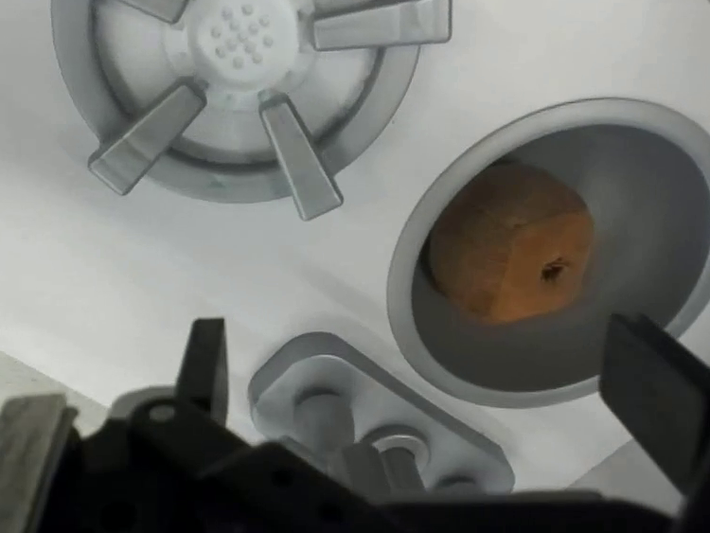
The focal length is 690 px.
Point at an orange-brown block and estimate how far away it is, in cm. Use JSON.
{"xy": [522, 248], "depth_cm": 33.3}
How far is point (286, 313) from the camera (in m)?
0.341
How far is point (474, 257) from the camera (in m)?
0.342
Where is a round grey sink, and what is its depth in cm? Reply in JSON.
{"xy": [653, 202], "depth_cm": 34.9}
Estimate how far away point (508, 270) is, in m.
0.337
